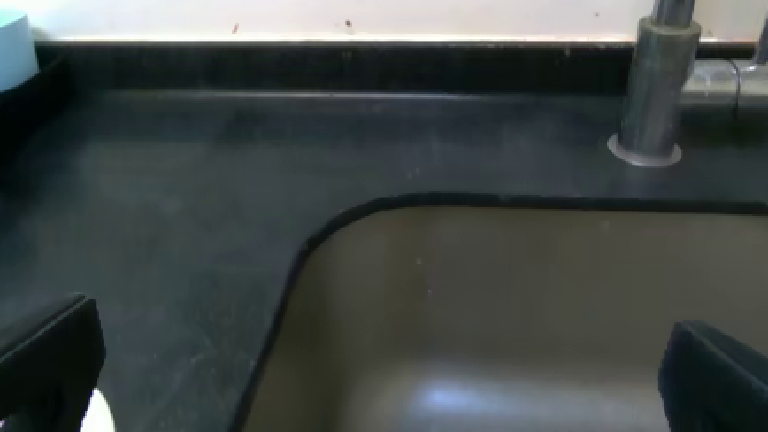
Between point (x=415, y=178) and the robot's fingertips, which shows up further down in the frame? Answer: The robot's fingertips
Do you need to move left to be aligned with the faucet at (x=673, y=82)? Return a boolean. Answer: False
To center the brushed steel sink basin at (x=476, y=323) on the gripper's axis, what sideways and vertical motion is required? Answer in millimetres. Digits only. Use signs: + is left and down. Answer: [-62, 230]
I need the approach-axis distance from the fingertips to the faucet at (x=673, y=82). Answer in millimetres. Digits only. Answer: 271
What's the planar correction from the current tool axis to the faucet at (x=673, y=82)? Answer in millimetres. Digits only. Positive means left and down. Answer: [-179, 68]
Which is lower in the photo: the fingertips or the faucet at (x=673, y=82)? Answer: The fingertips
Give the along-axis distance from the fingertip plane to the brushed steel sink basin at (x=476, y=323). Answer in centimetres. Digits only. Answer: 22.5
